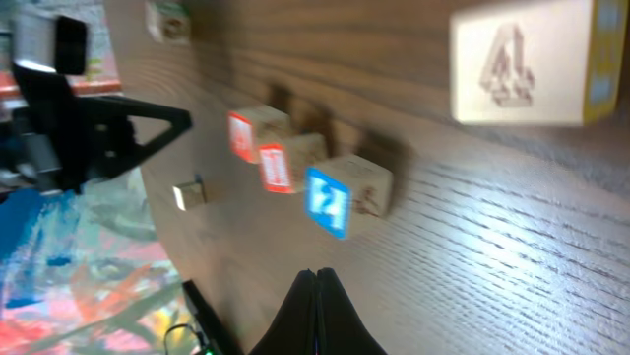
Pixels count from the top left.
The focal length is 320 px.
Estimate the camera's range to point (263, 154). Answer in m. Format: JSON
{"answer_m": 0.193}

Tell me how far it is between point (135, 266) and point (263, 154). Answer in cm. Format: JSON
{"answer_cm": 122.2}

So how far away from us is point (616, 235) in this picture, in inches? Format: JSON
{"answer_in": 3.7}

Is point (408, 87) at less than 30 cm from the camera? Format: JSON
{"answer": true}

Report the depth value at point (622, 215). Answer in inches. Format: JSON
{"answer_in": 3.6}

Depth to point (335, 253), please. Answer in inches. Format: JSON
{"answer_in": 8.4}

